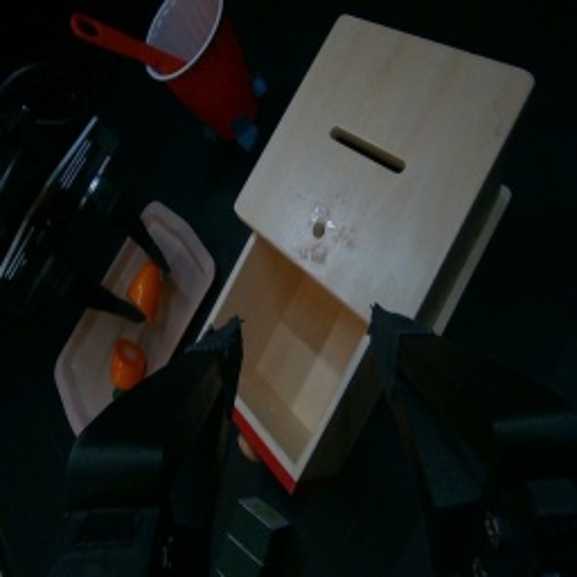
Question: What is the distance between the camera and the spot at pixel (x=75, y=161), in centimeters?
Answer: 29.1cm

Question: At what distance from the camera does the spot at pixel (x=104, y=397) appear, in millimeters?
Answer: 405mm

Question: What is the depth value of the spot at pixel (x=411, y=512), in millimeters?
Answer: 264mm

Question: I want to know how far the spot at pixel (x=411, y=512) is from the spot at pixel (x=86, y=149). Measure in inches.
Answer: 13.4in

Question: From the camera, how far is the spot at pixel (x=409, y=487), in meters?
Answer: 0.269m

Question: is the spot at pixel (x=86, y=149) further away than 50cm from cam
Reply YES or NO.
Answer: NO

